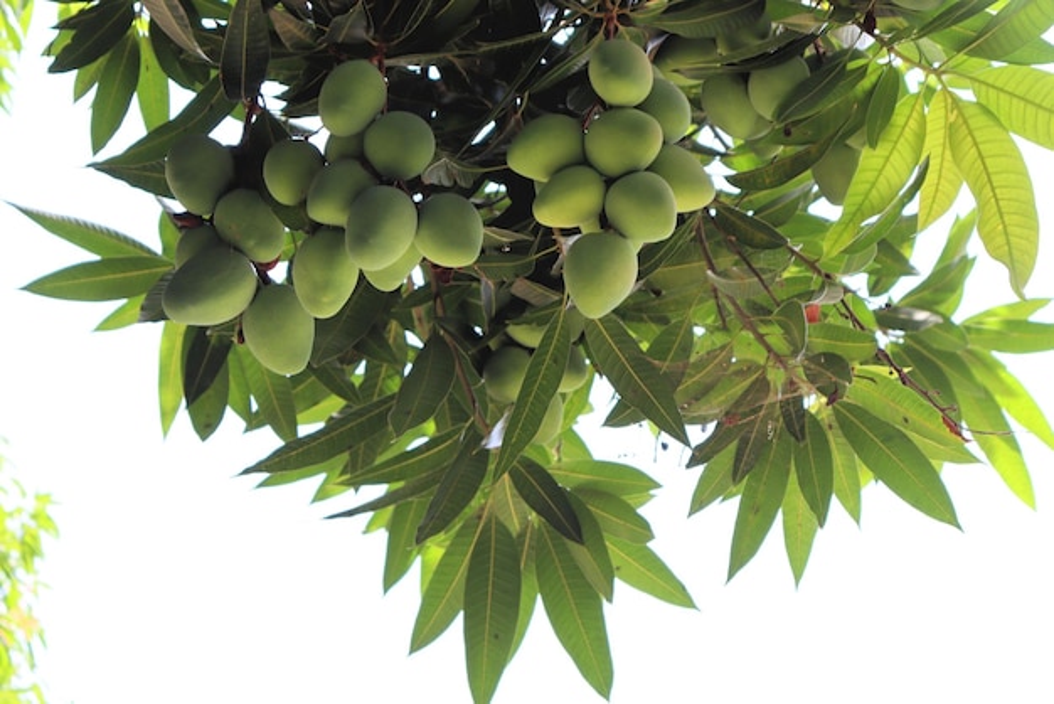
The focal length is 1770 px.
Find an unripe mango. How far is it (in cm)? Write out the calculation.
Location: (209, 288)
Edge pixels: (165, 312), (251, 266)
Size in the image = sqrt((251 - 165)**2 + (312 - 266)**2) = 98 px
Physical size ~ 7.9 cm
Depth = focal length * physical size / size in the image = 1770 * 7.9 / 98 = 142.7 cm
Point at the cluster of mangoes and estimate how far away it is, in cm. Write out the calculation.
Location: (334, 209)
Edge pixels: (162, 304), (435, 149)
Size in the image = sqrt((435 - 162)**2 + (304 - 149)**2) = 314 px
Physical size ~ 25.6 cm
Depth = focal length * physical size / size in the image = 1770 * 25.6 / 314 = 144.3 cm
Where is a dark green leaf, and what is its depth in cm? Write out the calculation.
Location: (101, 278)
Edge pixels: (26, 288), (170, 268)
Size in the image = sqrt((170 - 26)**2 + (288 - 268)**2) = 145 px
Physical size ~ 16.1 cm
Depth = focal length * physical size / size in the image = 1770 * 16.1 / 145 = 196.5 cm
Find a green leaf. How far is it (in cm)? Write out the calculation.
Location: (997, 189)
Edge pixels: (967, 101), (1022, 297)
Size in the image = sqrt((1022 - 967)**2 + (297 - 101)**2) = 204 px
Physical size ~ 18.0 cm
Depth = focal length * physical size / size in the image = 1770 * 18.0 / 204 = 156.2 cm
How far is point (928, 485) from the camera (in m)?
1.902
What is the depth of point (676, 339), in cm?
185.7
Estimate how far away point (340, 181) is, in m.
1.416
